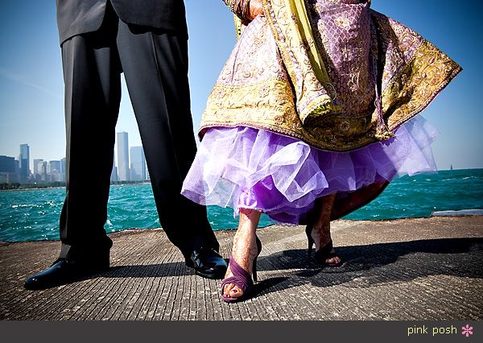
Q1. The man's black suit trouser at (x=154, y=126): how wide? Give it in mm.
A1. Around 434 millimetres

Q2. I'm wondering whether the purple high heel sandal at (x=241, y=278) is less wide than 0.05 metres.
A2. No

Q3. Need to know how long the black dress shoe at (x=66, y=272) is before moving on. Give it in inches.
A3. Around 11.4 inches

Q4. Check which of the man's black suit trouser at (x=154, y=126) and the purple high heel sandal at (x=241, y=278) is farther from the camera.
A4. The man's black suit trouser

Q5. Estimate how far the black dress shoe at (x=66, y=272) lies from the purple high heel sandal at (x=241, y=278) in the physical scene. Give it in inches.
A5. Around 24.3 inches

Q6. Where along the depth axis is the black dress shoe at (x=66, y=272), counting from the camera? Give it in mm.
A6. Around 1144 millimetres

